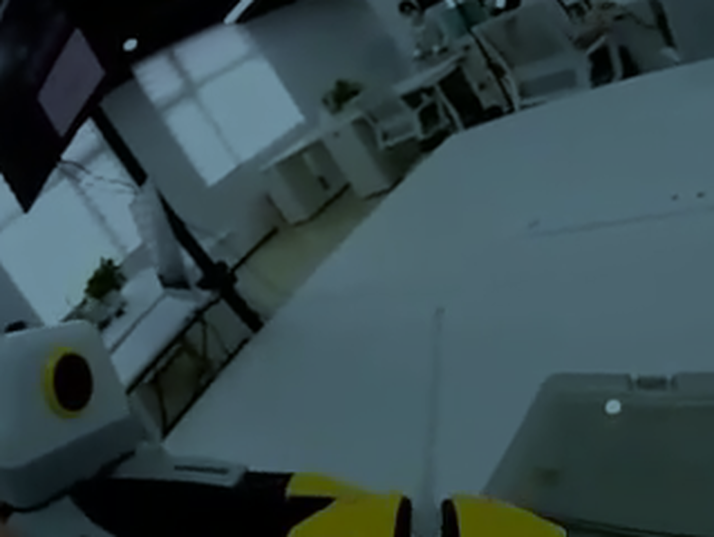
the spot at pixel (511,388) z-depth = 0.4 m.
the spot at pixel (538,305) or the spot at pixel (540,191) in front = The spot at pixel (538,305).
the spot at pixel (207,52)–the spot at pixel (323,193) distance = 2.2 m.
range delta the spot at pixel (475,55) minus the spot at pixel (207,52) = -1.2 m.
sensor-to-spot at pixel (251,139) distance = 5.2 m.
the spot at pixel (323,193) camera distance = 5.0 m.
